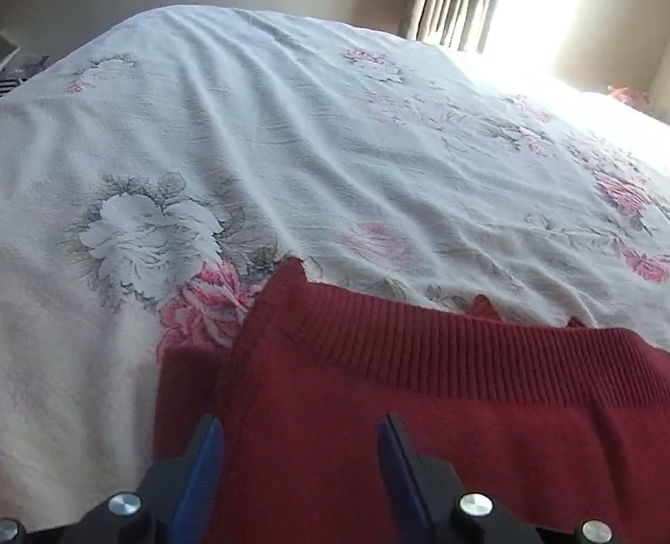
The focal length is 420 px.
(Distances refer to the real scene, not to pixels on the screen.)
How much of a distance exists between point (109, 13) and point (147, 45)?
112.7 centimetres

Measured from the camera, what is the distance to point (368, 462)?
0.684 feet

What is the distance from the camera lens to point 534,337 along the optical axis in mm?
310

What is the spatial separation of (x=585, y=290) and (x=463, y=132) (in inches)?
14.33

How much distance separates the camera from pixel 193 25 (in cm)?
87.3

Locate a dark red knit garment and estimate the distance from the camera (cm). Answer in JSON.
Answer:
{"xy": [471, 457], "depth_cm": 22.0}

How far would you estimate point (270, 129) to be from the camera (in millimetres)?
546

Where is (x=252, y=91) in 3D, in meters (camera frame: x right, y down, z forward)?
(-0.127, -0.294, 0.631)

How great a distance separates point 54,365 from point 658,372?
46.7 cm

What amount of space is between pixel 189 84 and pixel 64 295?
1.587 feet

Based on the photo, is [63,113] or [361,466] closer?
[361,466]

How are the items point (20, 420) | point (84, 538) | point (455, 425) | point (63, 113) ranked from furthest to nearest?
point (63, 113) → point (455, 425) → point (20, 420) → point (84, 538)

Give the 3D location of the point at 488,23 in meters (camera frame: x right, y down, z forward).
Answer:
(0.616, -0.996, 1.383)

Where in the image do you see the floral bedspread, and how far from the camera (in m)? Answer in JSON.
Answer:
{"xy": [228, 146], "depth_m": 0.477}

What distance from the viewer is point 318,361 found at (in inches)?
9.81

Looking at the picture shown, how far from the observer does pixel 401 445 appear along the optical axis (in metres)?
0.10

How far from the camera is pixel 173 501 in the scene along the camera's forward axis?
0.239 feet

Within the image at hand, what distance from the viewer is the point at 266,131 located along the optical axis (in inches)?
21.33

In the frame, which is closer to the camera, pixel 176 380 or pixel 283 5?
pixel 176 380
